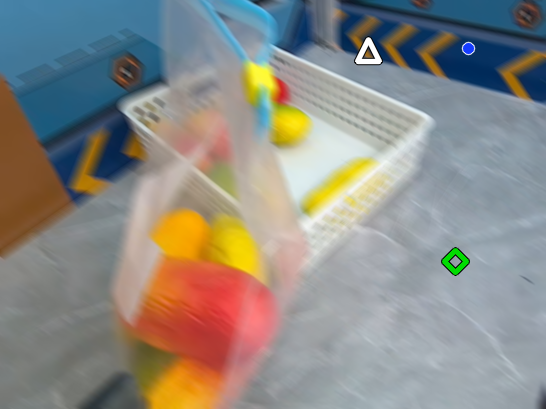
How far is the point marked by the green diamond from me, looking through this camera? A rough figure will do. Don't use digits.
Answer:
forty-three centimetres
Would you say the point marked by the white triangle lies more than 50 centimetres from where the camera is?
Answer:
yes
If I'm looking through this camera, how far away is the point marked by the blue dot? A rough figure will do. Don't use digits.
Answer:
seventy-one centimetres
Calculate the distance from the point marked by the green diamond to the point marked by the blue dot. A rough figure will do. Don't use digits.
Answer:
forty-six centimetres
